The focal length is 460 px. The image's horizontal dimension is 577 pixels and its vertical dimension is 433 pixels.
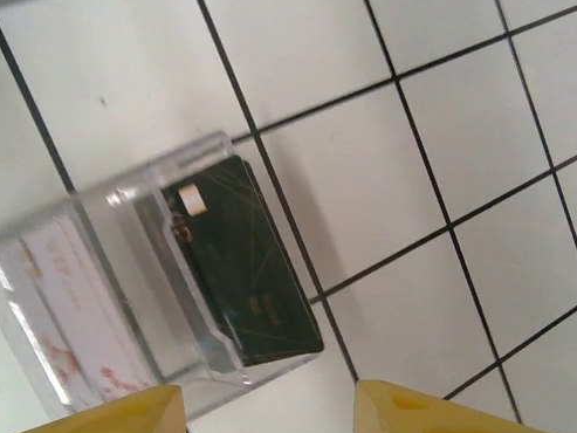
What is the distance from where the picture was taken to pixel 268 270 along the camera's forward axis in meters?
0.19

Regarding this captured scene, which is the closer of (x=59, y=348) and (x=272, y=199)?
(x=59, y=348)

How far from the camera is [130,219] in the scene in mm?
227

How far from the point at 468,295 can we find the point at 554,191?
0.10 meters

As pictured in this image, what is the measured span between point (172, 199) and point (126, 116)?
6.6cm

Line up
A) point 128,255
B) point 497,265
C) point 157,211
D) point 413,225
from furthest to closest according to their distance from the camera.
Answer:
point 497,265 > point 413,225 > point 128,255 > point 157,211

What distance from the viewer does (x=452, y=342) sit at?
0.30 meters

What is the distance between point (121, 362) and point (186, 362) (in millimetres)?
33

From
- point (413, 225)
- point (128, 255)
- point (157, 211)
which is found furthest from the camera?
point (413, 225)

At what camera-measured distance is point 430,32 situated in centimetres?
30.4

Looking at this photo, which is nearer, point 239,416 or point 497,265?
point 239,416

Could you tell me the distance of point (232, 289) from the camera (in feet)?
0.63

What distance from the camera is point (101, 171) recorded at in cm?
22.3

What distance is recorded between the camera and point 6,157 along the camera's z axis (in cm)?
20.7

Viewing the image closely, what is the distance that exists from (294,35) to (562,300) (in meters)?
0.26

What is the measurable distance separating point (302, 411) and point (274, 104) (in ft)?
0.57

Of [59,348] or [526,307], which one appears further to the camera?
[526,307]

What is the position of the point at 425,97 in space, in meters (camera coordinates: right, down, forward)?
(0.086, -0.075, 0.300)

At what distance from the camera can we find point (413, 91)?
29.7 cm

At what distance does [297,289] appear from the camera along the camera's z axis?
0.613ft

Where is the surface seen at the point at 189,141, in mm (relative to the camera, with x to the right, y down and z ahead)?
(-52, -39, 241)

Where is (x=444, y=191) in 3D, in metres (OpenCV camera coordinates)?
(0.099, -0.016, 0.302)

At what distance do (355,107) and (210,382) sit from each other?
0.581 ft
